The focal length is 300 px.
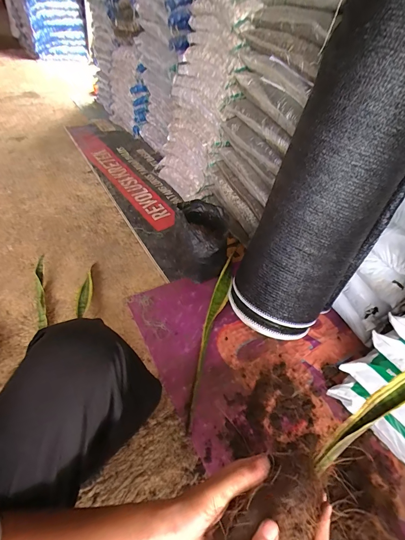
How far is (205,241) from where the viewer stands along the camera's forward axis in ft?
2.965

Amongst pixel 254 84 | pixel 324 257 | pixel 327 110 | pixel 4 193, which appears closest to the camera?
pixel 327 110

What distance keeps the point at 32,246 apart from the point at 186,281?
0.549 meters

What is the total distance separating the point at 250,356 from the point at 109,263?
54.2 centimetres

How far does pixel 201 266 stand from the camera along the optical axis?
0.962m

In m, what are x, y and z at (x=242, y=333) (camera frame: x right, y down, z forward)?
(0.119, 0.189, 0.901)

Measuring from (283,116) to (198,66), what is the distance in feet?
1.335

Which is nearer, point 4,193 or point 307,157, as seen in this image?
point 307,157

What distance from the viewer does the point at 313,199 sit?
653mm

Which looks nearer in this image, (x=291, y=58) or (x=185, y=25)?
(x=291, y=58)

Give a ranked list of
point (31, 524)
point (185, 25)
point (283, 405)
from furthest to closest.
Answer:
point (185, 25), point (283, 405), point (31, 524)

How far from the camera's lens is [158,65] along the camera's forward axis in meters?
1.239

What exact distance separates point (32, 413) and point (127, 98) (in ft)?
5.202

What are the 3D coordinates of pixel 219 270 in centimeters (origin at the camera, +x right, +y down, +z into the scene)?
(5.6, 0.2, 99.4)

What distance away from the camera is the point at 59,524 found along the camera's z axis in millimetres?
291

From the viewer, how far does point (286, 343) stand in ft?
2.912

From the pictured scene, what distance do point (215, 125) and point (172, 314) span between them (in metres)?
0.663

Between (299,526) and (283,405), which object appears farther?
(283,405)

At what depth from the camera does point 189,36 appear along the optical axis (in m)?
1.006

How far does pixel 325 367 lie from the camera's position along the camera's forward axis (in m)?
0.845

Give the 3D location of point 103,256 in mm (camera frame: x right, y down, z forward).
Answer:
(-340, -45, 1039)

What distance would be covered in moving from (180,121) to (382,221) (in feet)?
2.806

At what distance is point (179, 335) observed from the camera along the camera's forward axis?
0.859 metres
